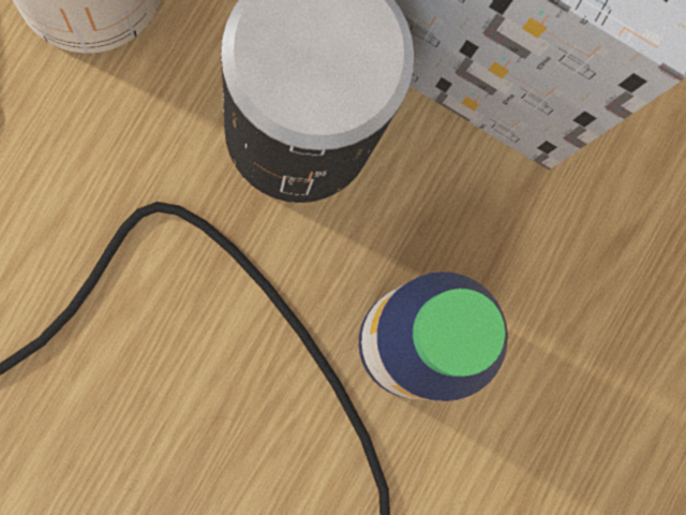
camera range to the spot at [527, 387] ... 49.4 centimeters.
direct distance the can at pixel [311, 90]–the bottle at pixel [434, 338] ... 9.5 centimeters.
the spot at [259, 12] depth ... 37.6 centimeters.
